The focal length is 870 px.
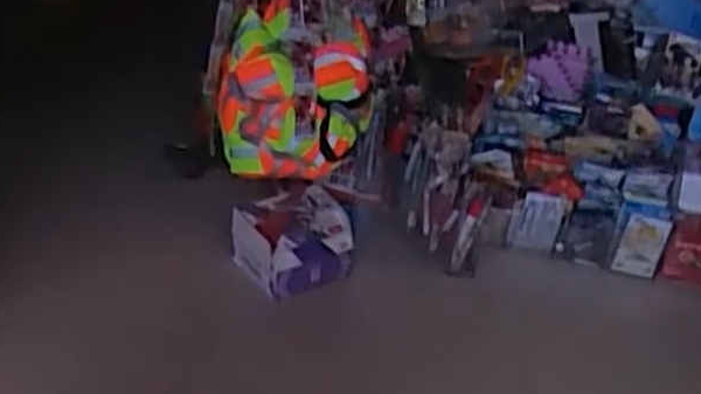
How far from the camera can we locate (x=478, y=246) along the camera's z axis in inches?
54.31

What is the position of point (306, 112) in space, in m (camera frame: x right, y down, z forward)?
(-0.062, -0.116, 1.208)

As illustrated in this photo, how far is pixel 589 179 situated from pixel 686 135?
18.0cm

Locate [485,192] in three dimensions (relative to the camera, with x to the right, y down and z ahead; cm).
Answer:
(20.9, -0.6, 137.0)

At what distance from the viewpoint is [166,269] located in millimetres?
1381

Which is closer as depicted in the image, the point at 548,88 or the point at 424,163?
the point at 424,163

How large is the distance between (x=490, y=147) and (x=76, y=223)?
67.8 centimetres

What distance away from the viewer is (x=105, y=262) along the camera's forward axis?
4.515 ft

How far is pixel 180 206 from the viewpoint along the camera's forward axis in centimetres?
137.4

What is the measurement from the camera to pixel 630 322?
4.770 ft

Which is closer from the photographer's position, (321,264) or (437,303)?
(321,264)

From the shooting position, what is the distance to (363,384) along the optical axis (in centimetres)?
145.2

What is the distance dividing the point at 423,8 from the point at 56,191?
0.649 m

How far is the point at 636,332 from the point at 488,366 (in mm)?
247

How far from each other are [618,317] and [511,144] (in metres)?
0.338

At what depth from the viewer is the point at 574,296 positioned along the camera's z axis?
1.432 metres

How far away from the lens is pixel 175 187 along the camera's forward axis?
1.425 meters

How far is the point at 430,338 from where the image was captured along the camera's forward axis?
143.3 centimetres

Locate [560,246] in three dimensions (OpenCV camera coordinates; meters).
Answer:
(0.341, 0.081, 1.441)

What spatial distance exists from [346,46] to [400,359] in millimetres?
537

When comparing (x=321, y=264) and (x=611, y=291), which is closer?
(x=321, y=264)
